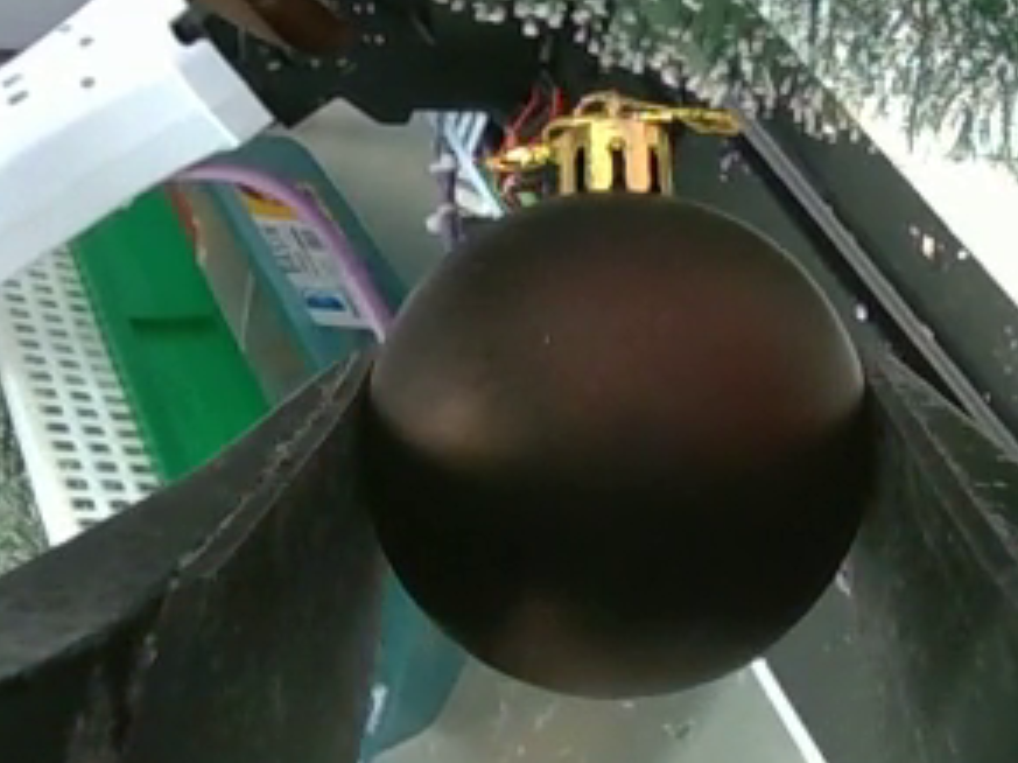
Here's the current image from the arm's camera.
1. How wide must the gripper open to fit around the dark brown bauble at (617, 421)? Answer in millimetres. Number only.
45
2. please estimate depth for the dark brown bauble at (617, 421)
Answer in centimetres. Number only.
12
